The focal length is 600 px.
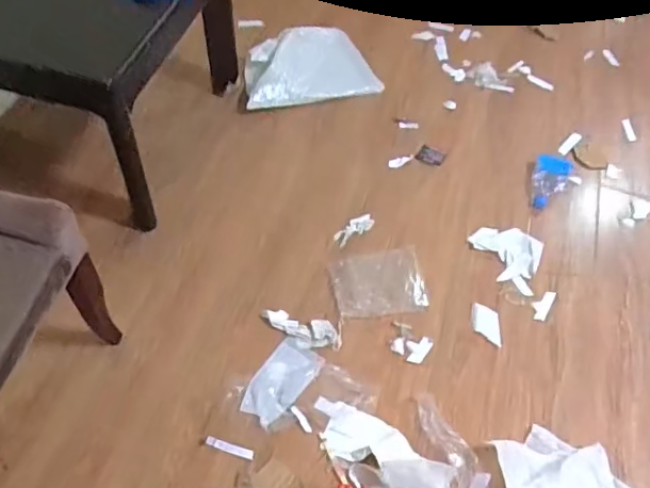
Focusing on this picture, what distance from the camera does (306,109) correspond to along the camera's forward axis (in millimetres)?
1726

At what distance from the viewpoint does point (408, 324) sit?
131.6 cm

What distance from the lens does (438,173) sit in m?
1.615

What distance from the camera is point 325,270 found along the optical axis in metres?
1.393

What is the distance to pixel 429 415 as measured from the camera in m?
1.207

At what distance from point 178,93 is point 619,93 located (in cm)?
132.1

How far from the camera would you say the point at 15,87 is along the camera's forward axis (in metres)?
1.477

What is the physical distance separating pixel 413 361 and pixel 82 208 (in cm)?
80.3

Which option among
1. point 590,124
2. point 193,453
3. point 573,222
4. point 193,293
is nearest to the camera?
point 193,453

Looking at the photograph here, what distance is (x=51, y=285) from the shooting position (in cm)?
90.3

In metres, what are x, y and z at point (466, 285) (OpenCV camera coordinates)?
(0.326, 0.095, 1.395)

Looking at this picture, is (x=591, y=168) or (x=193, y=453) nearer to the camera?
(x=193, y=453)

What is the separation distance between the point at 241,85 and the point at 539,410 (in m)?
1.162

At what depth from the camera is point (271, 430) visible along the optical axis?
116.0cm

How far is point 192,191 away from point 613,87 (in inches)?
51.97

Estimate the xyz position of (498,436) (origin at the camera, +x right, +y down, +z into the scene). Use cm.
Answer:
(34.2, 38.0, 119.3)

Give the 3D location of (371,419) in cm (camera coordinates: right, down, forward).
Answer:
(9.0, 34.1, 117.5)

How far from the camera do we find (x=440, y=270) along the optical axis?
4.639 feet

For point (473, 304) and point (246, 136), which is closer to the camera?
point (473, 304)

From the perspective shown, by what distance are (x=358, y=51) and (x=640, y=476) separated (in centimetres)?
137.0

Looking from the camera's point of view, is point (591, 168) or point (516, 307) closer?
point (516, 307)

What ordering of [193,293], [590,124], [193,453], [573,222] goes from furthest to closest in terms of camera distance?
[590,124] > [573,222] > [193,293] > [193,453]

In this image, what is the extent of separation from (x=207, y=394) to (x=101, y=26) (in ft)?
2.930
